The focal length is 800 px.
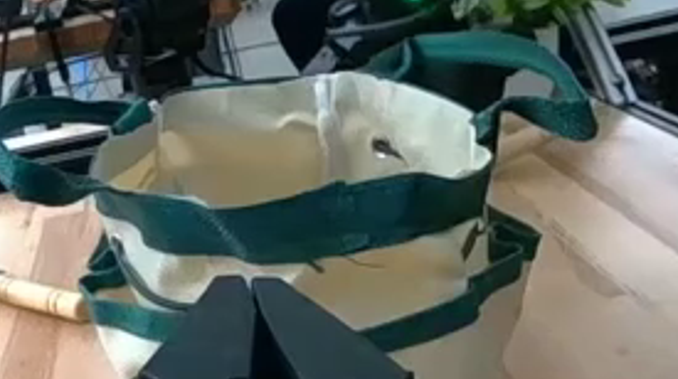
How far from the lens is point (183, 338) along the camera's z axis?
83mm

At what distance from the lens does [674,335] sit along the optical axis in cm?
43.4

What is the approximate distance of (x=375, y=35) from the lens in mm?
554

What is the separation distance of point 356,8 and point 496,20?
179 millimetres

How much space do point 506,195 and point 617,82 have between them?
0.222 meters

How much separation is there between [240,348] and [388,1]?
1.606 feet

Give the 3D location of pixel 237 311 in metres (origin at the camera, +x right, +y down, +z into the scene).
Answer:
(-0.012, 0.014, 0.092)

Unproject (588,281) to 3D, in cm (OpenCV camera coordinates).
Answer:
(13.7, 5.2, 48.7)

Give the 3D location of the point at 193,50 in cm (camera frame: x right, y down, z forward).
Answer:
(-13.6, -12.9, 72.9)

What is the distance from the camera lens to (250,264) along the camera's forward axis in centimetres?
20.5

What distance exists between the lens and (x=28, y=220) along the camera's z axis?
0.680 meters

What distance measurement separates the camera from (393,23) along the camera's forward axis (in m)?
0.553

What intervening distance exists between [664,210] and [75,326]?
15.20 inches

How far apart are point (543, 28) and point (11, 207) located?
505 millimetres

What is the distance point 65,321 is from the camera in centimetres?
50.4

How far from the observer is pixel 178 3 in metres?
0.690

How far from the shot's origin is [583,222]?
0.555 m
